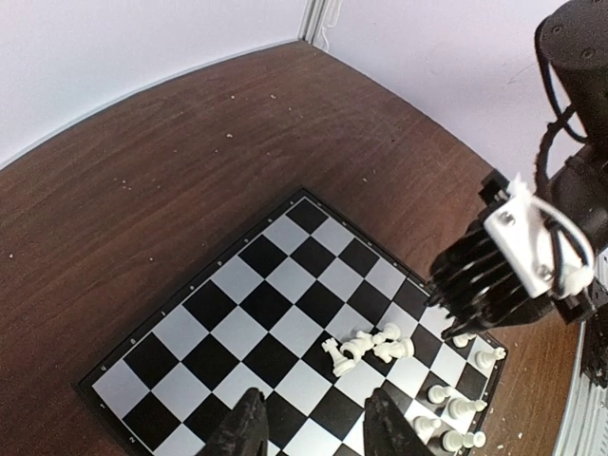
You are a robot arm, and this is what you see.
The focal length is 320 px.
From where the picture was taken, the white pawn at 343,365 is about 21.9 centimeters away.
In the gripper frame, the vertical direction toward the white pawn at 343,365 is down.
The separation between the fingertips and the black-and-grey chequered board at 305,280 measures 17.6 centimeters.
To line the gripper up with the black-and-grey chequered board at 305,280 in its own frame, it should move 0.9 centimeters to the left and 5.7 centimeters down.
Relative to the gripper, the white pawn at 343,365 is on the right.
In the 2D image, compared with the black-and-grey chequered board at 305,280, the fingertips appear lower.
